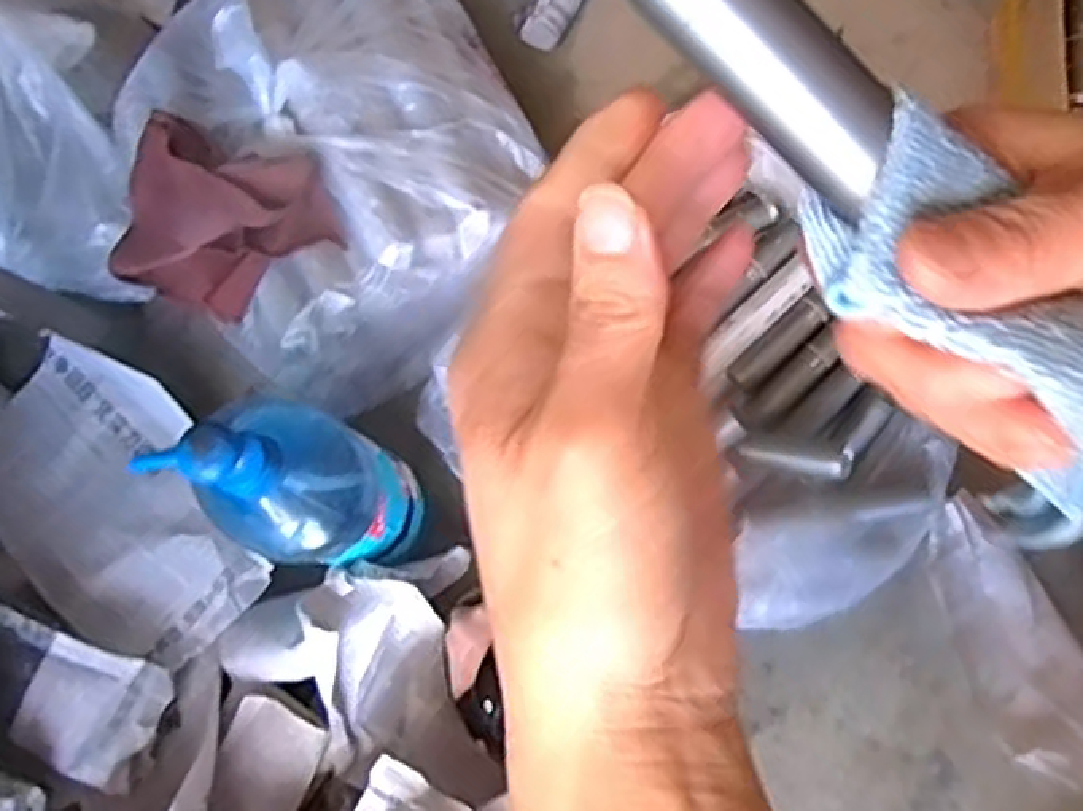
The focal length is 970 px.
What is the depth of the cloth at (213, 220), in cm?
66.4
